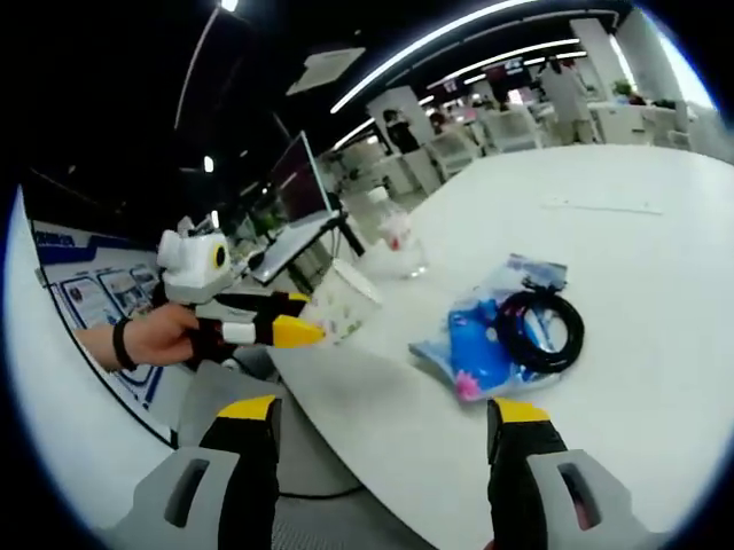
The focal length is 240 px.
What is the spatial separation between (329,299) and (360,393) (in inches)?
6.27

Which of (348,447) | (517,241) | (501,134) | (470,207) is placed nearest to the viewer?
(348,447)

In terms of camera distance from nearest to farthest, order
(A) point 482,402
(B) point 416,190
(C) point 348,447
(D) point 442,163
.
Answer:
(A) point 482,402 → (C) point 348,447 → (D) point 442,163 → (B) point 416,190

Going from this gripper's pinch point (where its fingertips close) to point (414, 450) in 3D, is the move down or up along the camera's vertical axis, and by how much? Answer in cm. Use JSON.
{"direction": "down", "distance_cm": 11.3}

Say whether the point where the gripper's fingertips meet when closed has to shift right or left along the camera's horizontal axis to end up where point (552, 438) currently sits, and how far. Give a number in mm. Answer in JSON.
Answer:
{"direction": "right", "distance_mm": 45}

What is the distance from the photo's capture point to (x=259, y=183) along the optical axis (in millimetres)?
3670

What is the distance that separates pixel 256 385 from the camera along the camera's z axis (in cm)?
35.5

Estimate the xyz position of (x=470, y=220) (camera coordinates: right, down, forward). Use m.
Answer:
(0.221, -0.159, 0.540)

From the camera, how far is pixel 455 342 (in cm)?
26.6

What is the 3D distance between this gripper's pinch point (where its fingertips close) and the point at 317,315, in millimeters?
126

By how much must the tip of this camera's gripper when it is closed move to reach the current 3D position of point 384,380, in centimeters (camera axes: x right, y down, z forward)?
(-0.3, 6.9, 17.9)

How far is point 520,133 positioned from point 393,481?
286.5cm

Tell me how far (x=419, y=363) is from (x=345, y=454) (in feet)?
0.488

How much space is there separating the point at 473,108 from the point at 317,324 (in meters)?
3.697

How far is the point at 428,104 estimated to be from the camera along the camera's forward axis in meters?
3.608

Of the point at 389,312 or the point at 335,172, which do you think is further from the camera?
the point at 335,172

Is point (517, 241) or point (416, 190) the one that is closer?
point (517, 241)

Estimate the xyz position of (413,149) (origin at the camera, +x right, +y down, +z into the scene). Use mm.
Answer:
(516, -2026, 3160)

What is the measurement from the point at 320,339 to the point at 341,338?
0.022m

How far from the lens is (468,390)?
0.206 m

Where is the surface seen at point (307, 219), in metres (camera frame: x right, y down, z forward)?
(-0.215, -0.207, 0.706)

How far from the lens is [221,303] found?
9.53 inches

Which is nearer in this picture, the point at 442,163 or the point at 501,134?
the point at 501,134

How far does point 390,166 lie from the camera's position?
148.10 inches

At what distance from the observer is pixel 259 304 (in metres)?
0.261

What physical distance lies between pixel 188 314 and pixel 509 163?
1024 millimetres

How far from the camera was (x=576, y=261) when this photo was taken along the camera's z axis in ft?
0.892
